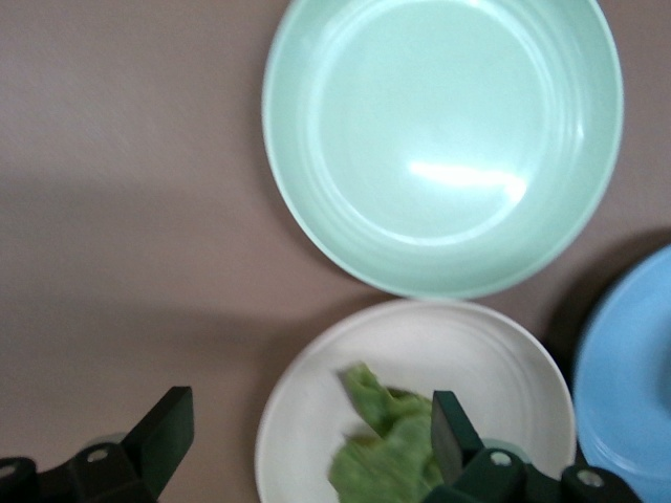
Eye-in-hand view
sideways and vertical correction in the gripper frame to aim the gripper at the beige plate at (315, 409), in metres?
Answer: Left 0.005 metres, down 0.041 metres
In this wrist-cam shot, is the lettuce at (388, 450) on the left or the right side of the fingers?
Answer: Right
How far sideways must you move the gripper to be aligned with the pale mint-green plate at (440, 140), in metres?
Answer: Right 0.070 metres
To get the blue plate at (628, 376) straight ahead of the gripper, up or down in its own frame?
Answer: Down
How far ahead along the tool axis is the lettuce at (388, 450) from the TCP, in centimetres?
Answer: 8.0 centimetres
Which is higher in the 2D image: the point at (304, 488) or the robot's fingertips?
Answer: The robot's fingertips
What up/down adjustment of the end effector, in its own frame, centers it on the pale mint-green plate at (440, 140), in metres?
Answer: Up 0.123 metres
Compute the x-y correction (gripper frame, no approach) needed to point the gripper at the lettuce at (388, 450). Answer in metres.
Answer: Right 0.041 metres, down 0.065 metres
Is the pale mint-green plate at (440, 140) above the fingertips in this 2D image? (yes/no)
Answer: Yes
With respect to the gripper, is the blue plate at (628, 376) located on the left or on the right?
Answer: Right
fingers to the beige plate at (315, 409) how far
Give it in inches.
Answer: 3.7 inches
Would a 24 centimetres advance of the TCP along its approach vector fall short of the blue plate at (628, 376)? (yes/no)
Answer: No
